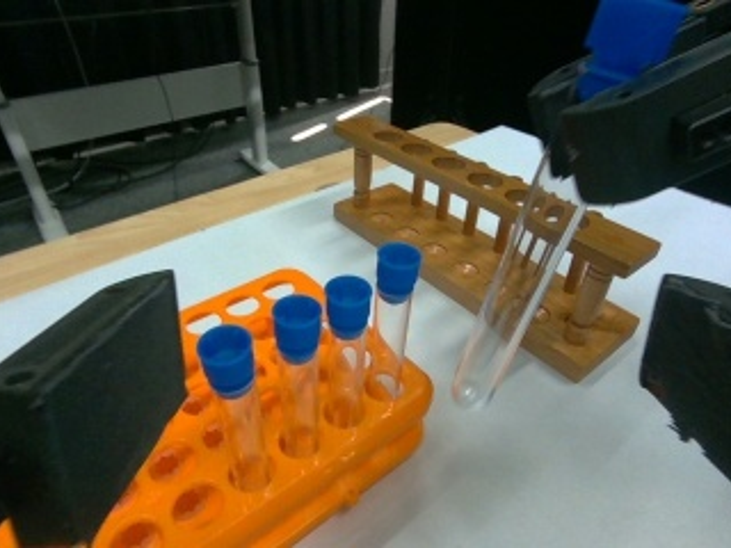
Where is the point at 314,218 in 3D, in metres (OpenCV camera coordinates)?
(-0.045, -0.049, 0.434)

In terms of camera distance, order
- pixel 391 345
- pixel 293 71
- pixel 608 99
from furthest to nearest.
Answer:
pixel 293 71
pixel 391 345
pixel 608 99

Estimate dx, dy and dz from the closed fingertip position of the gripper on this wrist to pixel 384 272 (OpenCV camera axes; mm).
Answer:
(-3, -8, 66)

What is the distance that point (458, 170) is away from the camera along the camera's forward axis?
32.2 cm

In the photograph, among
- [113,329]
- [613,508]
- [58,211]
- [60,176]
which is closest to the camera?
[113,329]

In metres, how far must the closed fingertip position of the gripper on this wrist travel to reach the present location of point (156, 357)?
0.055

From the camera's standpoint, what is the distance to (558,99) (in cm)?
11.4

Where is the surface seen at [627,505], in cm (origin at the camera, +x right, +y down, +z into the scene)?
(12.3, 10.9, 23.1)

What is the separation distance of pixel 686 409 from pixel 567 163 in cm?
5.7

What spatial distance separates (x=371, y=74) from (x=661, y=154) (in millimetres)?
2759

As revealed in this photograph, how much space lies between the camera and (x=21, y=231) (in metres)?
1.565

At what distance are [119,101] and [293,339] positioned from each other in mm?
1666

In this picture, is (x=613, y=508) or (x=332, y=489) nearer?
(x=332, y=489)

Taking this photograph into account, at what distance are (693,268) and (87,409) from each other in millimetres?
434

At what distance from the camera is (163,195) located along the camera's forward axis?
69.08 inches

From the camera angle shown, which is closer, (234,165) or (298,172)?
(298,172)

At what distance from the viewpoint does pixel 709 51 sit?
0.100m

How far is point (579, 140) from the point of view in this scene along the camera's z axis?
0.336 feet

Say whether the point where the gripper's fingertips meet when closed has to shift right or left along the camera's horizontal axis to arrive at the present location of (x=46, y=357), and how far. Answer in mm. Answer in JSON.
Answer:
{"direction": "left", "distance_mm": 49}

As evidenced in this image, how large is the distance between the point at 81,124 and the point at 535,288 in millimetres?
1721

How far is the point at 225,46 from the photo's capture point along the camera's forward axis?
2.068 m

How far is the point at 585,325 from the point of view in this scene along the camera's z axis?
28.6 cm

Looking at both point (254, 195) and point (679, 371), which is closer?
point (679, 371)

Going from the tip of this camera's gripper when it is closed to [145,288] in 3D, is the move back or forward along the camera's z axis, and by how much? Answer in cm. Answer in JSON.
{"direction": "back", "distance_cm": 3.5}

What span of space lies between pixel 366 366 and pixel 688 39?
152mm

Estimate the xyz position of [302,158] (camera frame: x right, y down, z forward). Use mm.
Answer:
(-258, -472, 2034)

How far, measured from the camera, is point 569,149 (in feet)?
0.350
